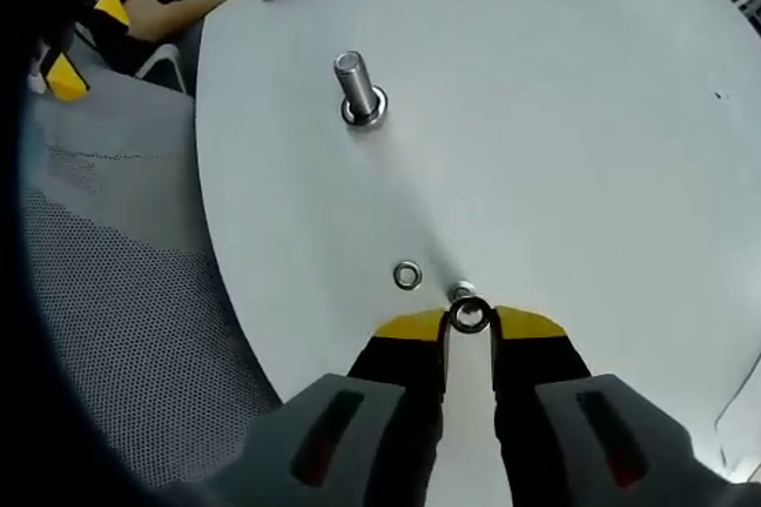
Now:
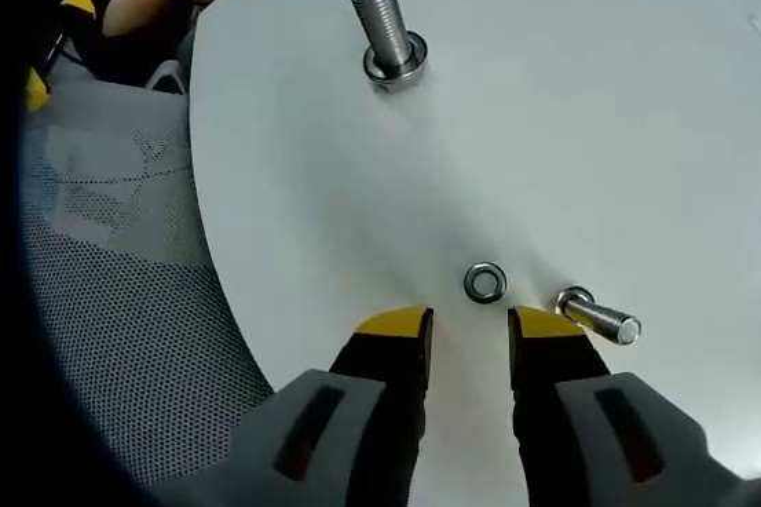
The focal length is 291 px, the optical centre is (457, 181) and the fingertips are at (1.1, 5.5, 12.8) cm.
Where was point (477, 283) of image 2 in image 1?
[402, 275]
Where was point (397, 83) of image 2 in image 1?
[365, 126]
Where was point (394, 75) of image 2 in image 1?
[363, 121]
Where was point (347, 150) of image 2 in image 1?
[324, 172]
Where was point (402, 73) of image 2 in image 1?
[369, 120]
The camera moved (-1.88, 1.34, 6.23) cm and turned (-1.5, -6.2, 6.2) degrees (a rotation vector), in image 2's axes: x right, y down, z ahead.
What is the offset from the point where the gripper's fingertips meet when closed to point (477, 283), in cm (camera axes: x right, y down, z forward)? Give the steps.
In image 1: (402, 275)
Lens distortion: too large to triangulate
Estimated depth ≈ 13.0 cm
Right of the camera ≈ 0.9 cm
Down from the camera ≈ 4.8 cm
From the fingertips = (right, down, depth) - fingertips = (0.9, 4.8, 13.0) - (1.1, 5.5, 12.8) = (-0.2, -0.7, 0.2) cm
Between the fingers? yes
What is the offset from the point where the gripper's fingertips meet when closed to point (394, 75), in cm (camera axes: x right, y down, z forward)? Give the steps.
In image 1: (363, 121)
Lens distortion: small
Corrected for the turn = (363, 121) rotated by (1.5, 6.2, -6.2) degrees = (390, 124)
Parallax in y = 124 - 75 = 49 px
Pixels from centre = 124 - 181 = -57 px
Depth = (focal length * move down - pixels from centre * move ahead) / parallax = (291 * 1.34 - (-57) * 6.23) / 49 = (389.94 - (-355.11)) / 49 = 745.05 / 49 = 15.2 cm
Right of the camera ≈ -3.6 cm
Down from the camera ≈ -6.0 cm
From the fingertips = (right, down, depth) - fingertips = (-3.6, -6.0, 15.2) - (1.1, 5.5, 12.8) = (-4.7, -11.5, 2.4) cm
Between the fingers? no
